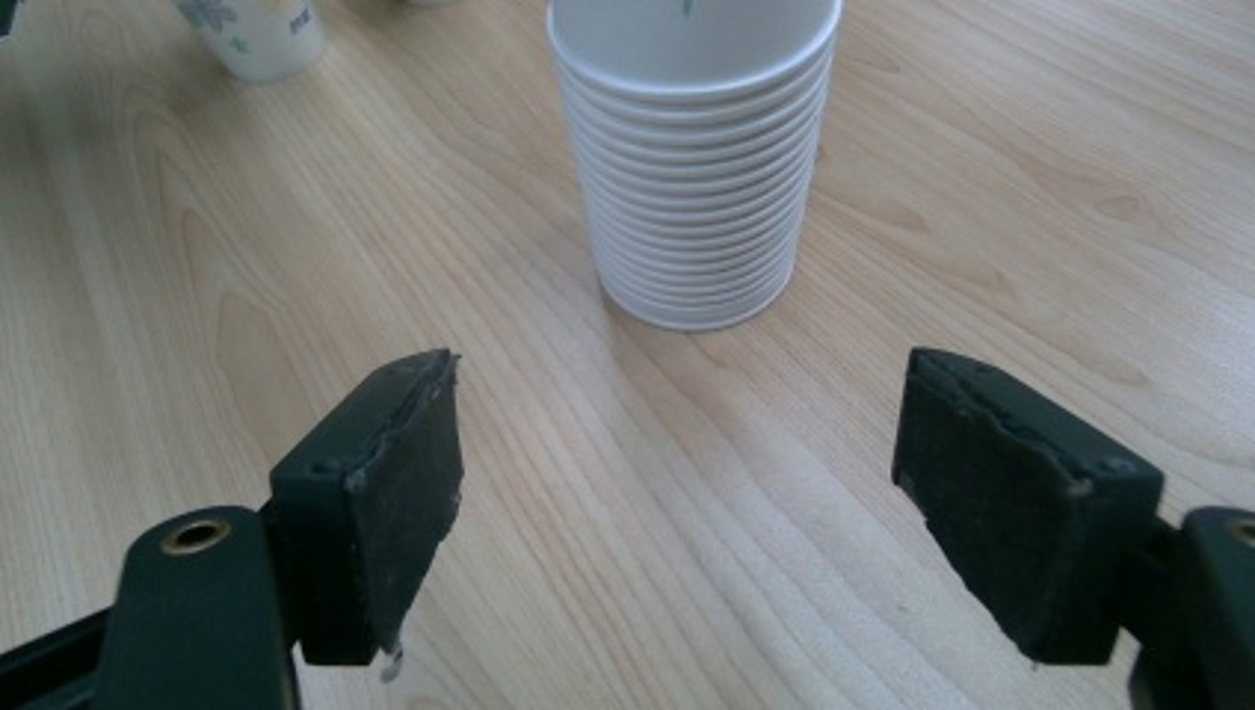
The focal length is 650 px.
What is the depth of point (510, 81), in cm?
30.4
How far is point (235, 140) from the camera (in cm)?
30.1
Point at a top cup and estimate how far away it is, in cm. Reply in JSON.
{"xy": [685, 51], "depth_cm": 13.5}
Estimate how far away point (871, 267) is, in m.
0.228
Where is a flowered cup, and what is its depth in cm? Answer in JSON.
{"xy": [264, 36], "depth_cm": 30.5}
